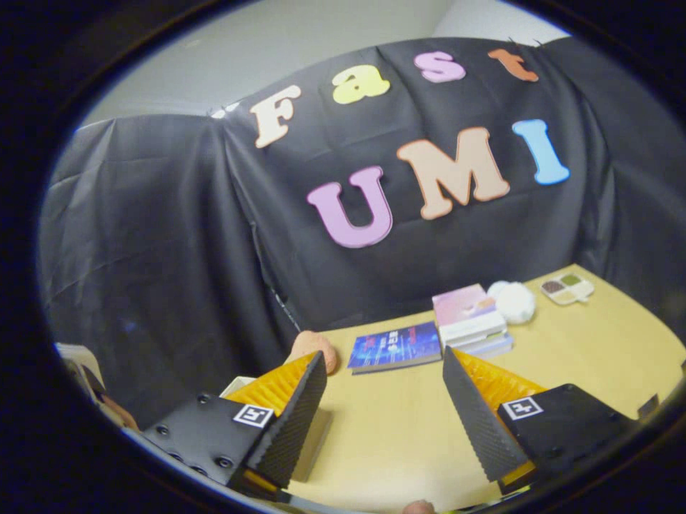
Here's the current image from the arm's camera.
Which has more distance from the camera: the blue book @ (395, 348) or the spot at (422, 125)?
The spot at (422, 125).
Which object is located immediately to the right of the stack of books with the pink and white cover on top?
A white, fluffy, rounded object is immediately to the right of the stack.
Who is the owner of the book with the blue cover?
The photo does not show who owns the book with the blue cover.
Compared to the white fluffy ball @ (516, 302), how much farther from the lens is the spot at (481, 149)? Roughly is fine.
21cm.
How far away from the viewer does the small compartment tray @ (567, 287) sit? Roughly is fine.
49cm.
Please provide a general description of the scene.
A gripper with two dark, ridged fingers and orange parts reaches toward a light yellow-brown table holding several objects. Behind the table hangs dark fabric decorated with large, colourful letters.
